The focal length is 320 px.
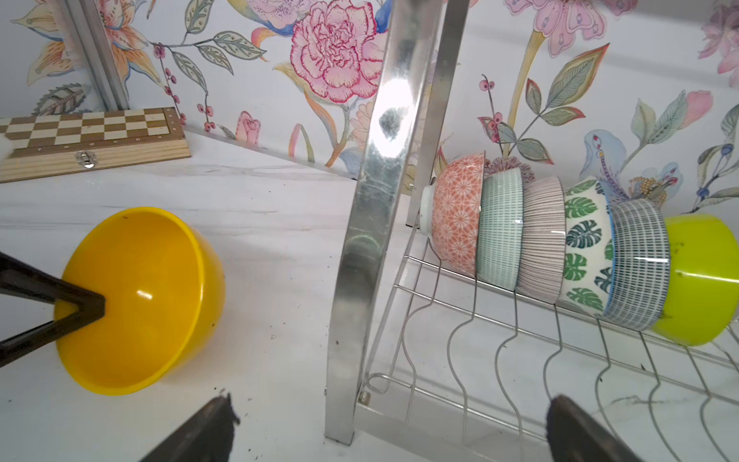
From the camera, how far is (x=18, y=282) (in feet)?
0.654

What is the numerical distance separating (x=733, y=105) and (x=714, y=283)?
0.890 feet

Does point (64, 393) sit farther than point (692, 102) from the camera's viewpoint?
No

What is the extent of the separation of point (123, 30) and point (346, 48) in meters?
0.401

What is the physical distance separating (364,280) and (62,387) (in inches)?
10.07

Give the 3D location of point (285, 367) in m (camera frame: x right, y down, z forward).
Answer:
(-0.069, 0.107, 0.271)

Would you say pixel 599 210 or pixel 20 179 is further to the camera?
pixel 20 179

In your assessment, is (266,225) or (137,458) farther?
(266,225)

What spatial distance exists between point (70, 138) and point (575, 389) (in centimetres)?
65.6

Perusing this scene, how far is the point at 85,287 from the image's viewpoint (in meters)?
0.239

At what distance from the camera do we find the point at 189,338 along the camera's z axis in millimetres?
204

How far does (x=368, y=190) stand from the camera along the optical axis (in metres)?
0.146

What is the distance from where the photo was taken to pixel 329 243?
1.294 ft

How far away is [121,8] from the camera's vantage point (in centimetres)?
54.9

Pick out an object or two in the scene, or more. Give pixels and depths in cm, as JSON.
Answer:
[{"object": "lime green bowl", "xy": [699, 279], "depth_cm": 23.5}, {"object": "pink-patterned bowl", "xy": [455, 219], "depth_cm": 27.2}]

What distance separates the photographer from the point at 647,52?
1.182 feet

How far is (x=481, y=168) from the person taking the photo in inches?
10.71

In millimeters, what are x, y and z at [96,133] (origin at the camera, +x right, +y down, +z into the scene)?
(-379, -127, 470)
